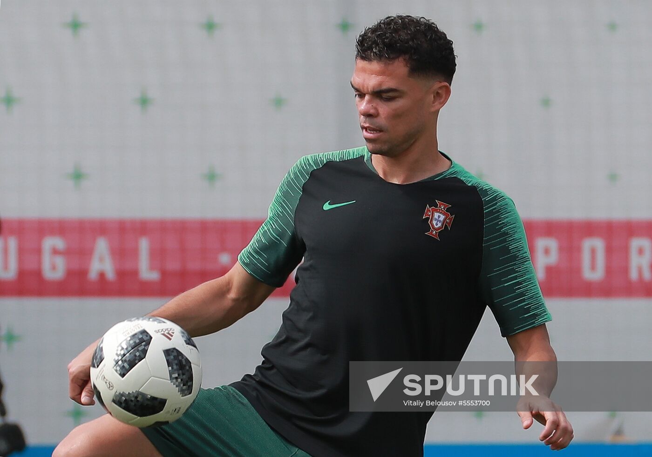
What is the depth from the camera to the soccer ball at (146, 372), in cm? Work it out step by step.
Opposite edges: (89, 372), (202, 372)
Real span across the view: about 24.0 cm
Span in pixels = 202 - 89 = 113 px
Focal length: about 7550 px
Depth = focal length * real span / span in pixels = 7550 * 24.0 / 113 = 1603.5 cm
